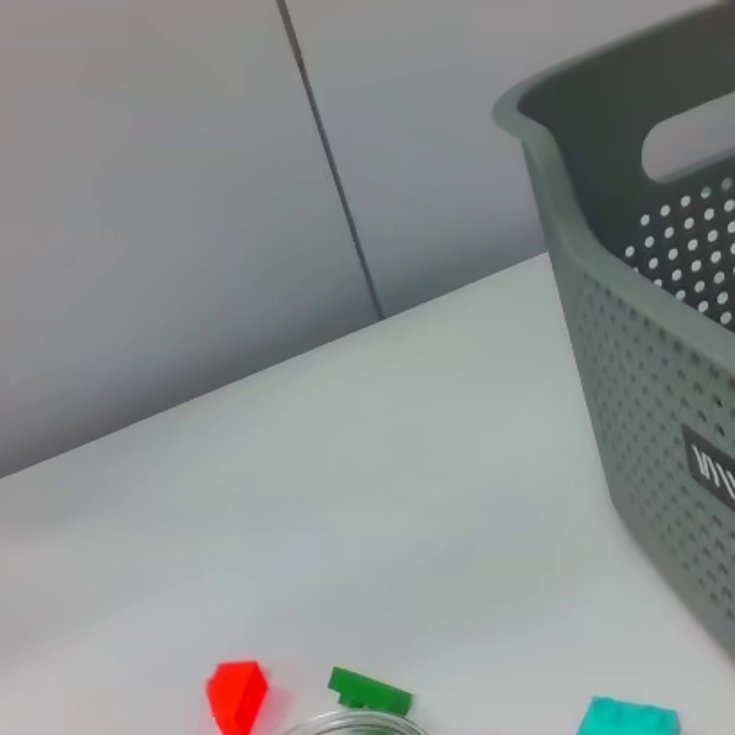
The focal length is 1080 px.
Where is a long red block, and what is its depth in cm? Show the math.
Position in the image: (237, 689)
Opposite edges: (210, 701), (260, 701)
Apparent size = 260 - 210 = 50 px
Physical size ≈ 2.2 cm
Distance = focal length · physical size / apparent size = 1080 · 2.2 / 50 = 47.5 cm
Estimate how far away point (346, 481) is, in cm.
59.9
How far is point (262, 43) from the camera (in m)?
0.679
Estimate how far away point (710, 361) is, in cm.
29.5
